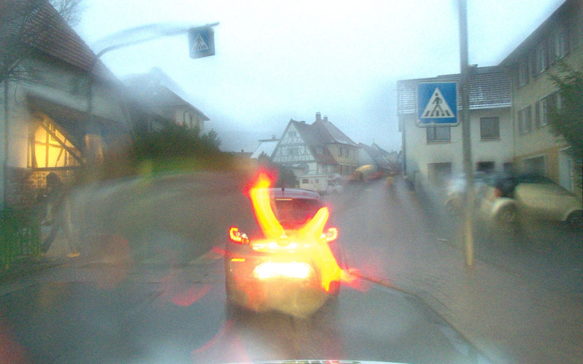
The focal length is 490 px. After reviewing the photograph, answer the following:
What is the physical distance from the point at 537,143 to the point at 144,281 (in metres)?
21.2

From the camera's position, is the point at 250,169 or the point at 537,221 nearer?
the point at 537,221

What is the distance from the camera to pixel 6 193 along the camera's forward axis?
20.1 metres

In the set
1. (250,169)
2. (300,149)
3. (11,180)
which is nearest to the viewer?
(11,180)

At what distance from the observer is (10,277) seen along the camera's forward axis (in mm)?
8008

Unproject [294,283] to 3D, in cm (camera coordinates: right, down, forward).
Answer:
(-2, 125, 612)

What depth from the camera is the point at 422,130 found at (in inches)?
432

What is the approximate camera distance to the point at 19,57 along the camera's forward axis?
1046 cm

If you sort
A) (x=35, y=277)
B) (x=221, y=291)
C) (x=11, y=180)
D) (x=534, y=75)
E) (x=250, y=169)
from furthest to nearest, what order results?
(x=250, y=169), (x=534, y=75), (x=11, y=180), (x=35, y=277), (x=221, y=291)

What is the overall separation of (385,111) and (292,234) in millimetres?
3856

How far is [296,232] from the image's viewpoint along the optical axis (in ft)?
20.5

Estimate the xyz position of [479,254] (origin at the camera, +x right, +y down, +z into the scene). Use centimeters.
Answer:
(375, 147, 1004)

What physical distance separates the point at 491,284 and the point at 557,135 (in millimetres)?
6504

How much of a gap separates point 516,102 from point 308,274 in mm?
24466

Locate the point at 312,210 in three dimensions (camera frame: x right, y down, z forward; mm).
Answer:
(217, 399, 6411)

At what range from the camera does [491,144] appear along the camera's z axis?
32.4 metres

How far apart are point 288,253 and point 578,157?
8871mm

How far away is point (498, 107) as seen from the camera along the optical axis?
1263 inches

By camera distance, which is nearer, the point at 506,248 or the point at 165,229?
the point at 506,248

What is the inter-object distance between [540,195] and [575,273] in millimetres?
6101

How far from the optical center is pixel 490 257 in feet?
30.3

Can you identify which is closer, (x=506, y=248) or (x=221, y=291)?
(x=221, y=291)

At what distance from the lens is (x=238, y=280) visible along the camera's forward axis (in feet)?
20.0
